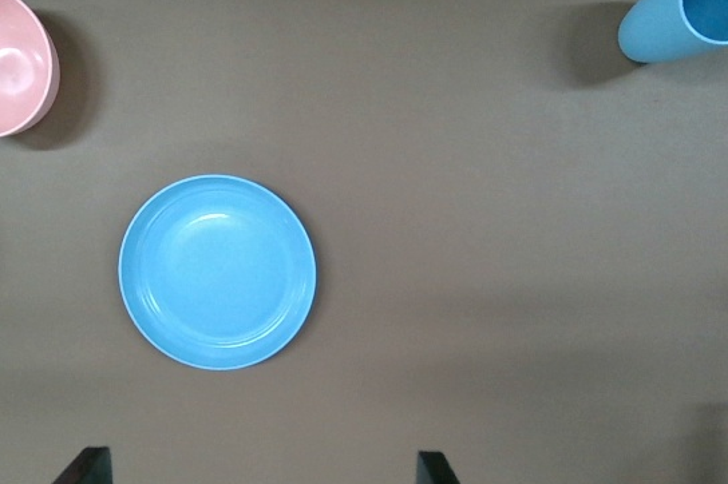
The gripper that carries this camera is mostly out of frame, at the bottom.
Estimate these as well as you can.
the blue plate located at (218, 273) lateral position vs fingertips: Left by 7.3 cm.
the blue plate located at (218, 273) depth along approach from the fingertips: 37.7 cm.
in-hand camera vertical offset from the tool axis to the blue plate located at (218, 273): Up by 1.8 cm.
